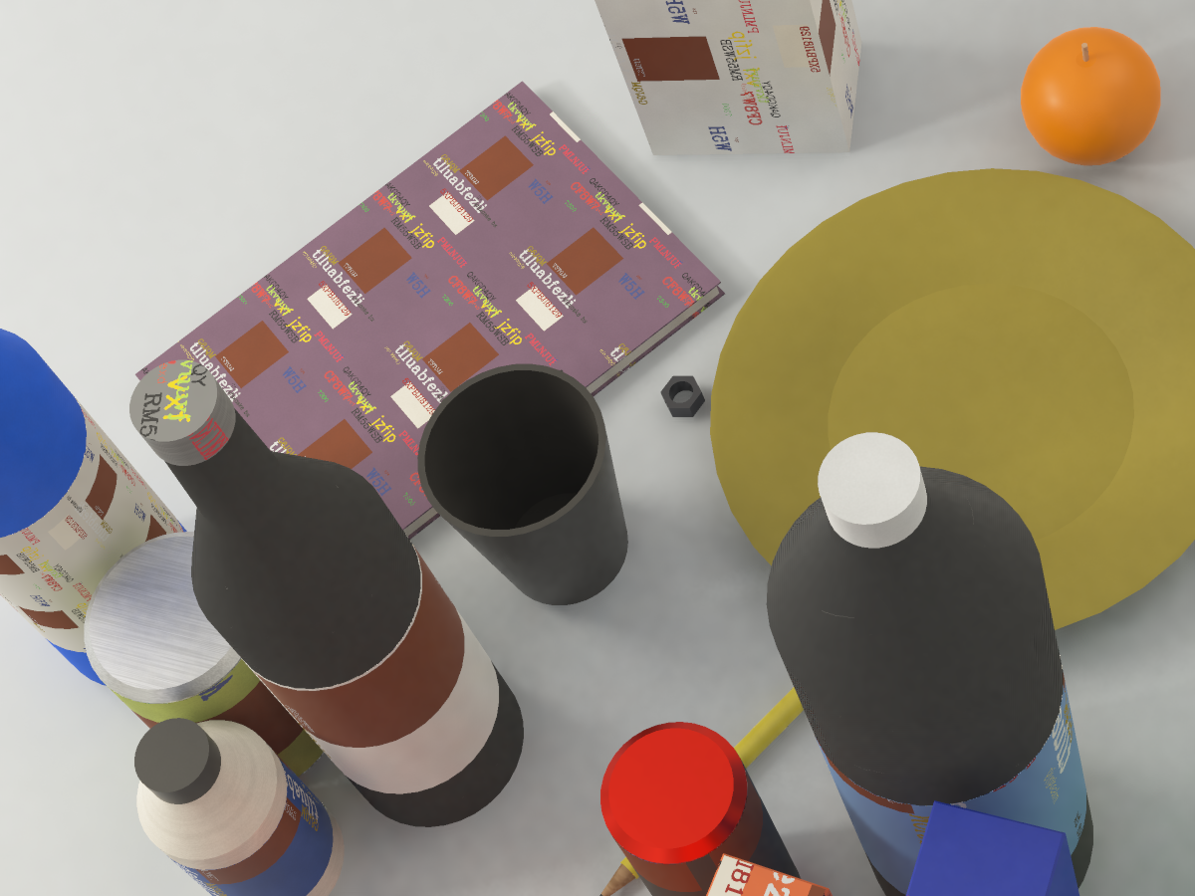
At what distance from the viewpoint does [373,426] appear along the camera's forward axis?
45.99 inches

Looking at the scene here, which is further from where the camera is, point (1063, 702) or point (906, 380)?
point (906, 380)

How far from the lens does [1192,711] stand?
3.382ft

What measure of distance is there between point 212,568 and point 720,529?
0.278 m

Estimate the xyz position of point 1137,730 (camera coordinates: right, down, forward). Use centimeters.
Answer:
(21.3, 11.1, 103.2)

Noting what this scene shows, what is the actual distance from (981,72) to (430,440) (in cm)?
32.3

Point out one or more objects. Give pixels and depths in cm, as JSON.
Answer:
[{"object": "book", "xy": [450, 298], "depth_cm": 119.1}, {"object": "cup", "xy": [524, 476], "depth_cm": 112.2}]

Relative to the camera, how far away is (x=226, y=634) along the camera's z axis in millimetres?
930

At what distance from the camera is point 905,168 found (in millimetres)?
1180

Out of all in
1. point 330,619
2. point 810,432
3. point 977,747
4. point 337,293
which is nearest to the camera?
point 977,747

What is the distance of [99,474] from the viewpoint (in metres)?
1.039

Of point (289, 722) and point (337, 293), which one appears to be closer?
point (289, 722)

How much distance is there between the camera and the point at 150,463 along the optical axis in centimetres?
120.0

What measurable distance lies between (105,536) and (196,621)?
59mm

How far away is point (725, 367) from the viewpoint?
112.8 cm

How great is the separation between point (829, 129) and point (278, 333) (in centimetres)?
26.8

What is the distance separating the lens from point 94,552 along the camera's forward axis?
1.053m

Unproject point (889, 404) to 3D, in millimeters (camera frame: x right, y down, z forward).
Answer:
(125, -19, 1121)
